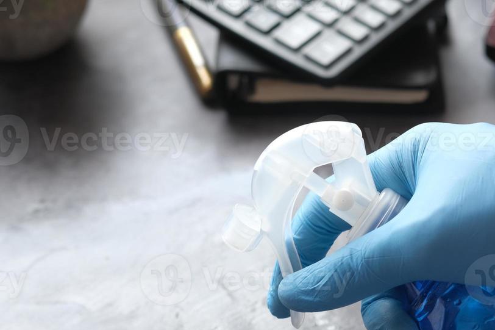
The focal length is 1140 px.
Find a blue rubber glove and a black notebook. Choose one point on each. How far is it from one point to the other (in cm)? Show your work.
Blue rubber glove: at (461, 225), depth ≈ 46.0 cm
Black notebook: at (356, 93), depth ≈ 67.6 cm
Gap in the image plane ≈ 10.3 cm
Depth gap = 67.6 − 46.0 = 21.6 cm
Distance = √(gap in the image plane² + depth gap²) = √(10.3² + 21.6²) = 23.9 cm
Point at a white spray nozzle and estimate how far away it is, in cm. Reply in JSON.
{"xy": [293, 183], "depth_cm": 46.7}
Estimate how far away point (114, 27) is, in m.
0.75
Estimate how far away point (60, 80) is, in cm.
71.0
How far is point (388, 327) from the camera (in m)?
0.49
